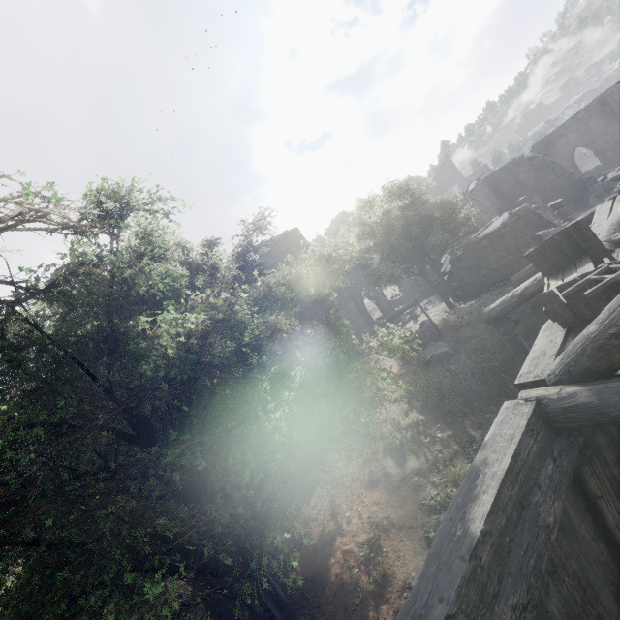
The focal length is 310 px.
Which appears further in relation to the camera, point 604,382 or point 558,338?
point 558,338

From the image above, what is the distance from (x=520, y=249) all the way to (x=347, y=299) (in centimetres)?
1060

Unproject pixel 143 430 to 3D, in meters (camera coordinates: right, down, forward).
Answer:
(-2.31, 1.68, 4.31)

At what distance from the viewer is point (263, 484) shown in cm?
442

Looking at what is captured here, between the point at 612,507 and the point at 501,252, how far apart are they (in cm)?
1405

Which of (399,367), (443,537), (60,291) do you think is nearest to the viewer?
(60,291)

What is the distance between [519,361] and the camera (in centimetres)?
841

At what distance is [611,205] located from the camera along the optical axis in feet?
27.4

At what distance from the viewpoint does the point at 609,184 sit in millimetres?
24312

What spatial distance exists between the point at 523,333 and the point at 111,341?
467 inches

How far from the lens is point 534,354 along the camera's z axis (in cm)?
431

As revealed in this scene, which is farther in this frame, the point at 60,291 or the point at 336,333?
the point at 336,333

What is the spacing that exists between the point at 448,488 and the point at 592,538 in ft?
11.4

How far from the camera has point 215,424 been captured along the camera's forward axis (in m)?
5.24

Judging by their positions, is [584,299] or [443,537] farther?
[584,299]

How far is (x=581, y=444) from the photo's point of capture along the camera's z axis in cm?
351

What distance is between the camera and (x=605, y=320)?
285 centimetres

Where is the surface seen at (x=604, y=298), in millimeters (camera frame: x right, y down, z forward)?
(3659, -138, 3846)

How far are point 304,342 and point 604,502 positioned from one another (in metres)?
3.82

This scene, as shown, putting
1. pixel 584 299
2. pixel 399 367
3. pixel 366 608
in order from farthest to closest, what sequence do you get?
pixel 399 367 → pixel 366 608 → pixel 584 299

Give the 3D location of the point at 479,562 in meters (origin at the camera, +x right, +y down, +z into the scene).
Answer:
(1.27, 1.90, 2.33)

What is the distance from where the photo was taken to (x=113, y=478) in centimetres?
396

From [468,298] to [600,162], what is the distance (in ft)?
99.2
